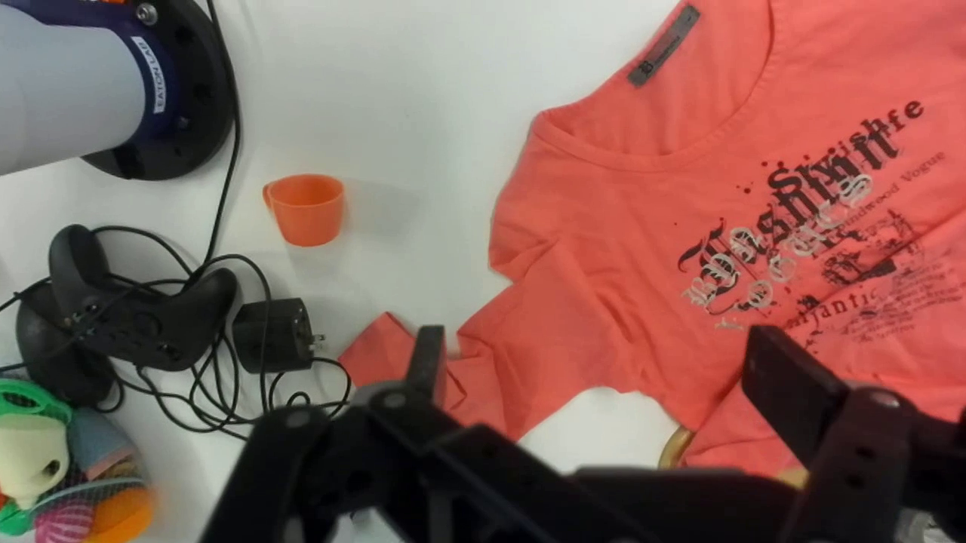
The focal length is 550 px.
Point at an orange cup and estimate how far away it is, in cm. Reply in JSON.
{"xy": [306, 211], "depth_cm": 41.5}
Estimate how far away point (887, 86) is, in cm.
41.1
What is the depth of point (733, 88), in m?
0.417
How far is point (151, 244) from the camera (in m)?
0.488
